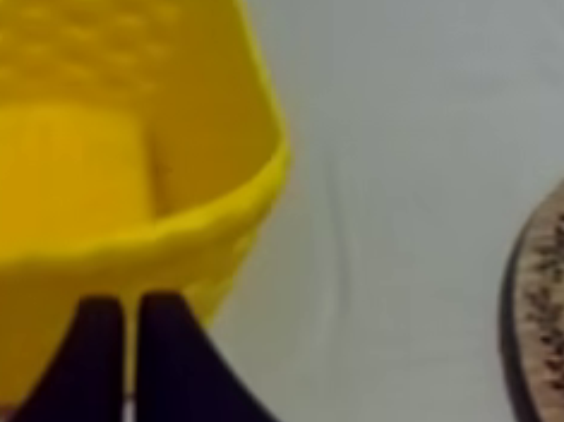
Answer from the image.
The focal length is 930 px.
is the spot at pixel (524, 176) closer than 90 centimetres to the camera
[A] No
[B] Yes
[B]
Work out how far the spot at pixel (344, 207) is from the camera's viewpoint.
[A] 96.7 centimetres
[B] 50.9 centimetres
[B]
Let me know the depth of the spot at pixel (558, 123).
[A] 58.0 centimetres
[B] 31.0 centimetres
[A]
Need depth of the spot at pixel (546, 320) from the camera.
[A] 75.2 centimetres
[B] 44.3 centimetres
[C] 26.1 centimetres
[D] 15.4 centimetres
[B]
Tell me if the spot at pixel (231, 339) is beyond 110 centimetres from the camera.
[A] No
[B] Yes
[A]
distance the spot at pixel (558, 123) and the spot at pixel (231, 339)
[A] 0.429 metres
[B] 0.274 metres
[B]
